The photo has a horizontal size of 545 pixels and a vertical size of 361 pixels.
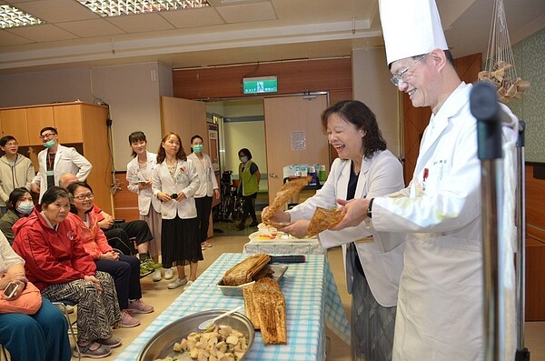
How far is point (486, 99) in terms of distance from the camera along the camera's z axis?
1.33 ft

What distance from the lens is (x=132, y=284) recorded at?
3271 mm

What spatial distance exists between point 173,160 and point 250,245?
1629mm

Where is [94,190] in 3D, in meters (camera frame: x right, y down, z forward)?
(-2.36, 0.13, 5.27)

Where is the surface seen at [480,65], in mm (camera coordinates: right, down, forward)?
(2127, -1173, 4062)

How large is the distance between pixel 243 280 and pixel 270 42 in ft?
13.1

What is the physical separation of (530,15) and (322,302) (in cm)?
267

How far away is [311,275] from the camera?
181cm

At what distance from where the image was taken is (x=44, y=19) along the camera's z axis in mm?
4219

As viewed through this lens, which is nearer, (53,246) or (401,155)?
(53,246)

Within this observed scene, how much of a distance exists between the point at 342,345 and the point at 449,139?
1.95 metres

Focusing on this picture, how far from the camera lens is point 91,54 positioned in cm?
530

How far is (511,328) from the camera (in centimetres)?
83

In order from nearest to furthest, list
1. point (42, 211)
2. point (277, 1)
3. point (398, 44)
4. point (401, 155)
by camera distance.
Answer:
1. point (398, 44)
2. point (42, 211)
3. point (277, 1)
4. point (401, 155)

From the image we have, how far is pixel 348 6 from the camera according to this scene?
4250mm

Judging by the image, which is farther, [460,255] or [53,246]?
[53,246]

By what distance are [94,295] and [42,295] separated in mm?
298

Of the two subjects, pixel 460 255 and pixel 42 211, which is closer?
pixel 460 255

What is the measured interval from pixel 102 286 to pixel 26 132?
3565mm

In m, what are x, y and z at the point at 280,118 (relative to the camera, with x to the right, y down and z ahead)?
(0.12, -0.93, 5.98)

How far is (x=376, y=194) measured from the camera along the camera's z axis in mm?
1650

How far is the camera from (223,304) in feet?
4.94

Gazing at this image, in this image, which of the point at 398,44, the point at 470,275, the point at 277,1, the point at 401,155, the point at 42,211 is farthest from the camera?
the point at 401,155
